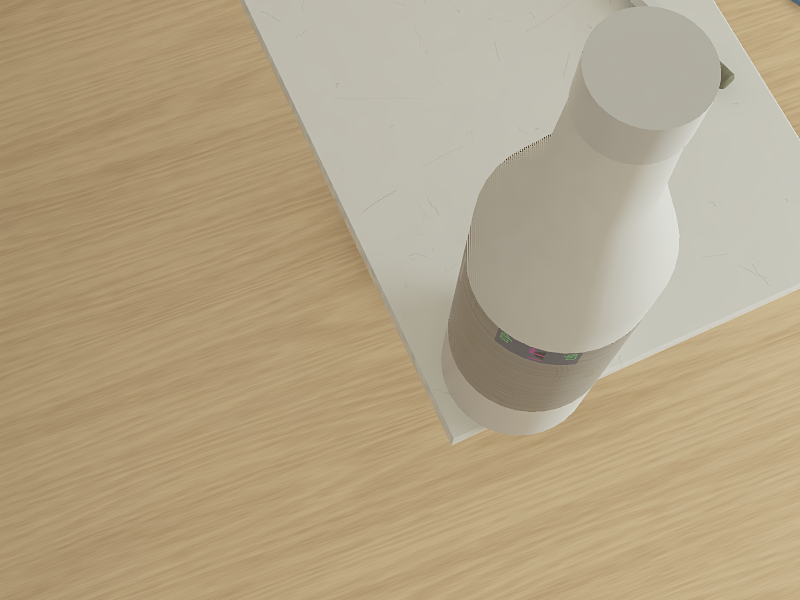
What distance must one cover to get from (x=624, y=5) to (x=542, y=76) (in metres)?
0.053

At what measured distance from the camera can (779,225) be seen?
49.3 cm

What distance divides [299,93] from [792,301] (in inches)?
11.48

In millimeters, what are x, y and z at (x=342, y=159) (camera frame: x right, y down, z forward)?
(-24, -59, 496)

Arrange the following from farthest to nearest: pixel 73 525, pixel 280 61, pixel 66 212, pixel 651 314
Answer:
1. pixel 66 212
2. pixel 73 525
3. pixel 280 61
4. pixel 651 314

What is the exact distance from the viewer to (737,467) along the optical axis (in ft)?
1.948

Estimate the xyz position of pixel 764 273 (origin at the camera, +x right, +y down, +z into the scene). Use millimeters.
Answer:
(150, -11, 485)

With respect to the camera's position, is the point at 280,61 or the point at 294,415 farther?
the point at 294,415

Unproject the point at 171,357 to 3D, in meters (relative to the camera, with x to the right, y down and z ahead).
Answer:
(-0.117, 0.029, 0.603)

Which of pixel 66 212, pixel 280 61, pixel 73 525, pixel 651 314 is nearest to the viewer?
pixel 651 314

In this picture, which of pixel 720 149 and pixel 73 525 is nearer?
pixel 720 149

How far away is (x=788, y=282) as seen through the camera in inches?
19.07

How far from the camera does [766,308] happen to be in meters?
0.622

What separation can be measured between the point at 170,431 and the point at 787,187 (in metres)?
0.315

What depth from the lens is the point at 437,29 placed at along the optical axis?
0.518 m

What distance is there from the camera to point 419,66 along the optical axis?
0.512 m

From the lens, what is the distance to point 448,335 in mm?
430

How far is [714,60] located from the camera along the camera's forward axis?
0.252 m

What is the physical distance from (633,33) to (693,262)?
246 mm

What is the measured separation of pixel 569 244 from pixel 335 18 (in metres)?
0.251

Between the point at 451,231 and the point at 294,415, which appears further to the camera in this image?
the point at 294,415

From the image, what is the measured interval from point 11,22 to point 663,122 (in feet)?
1.680

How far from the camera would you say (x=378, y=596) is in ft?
1.863
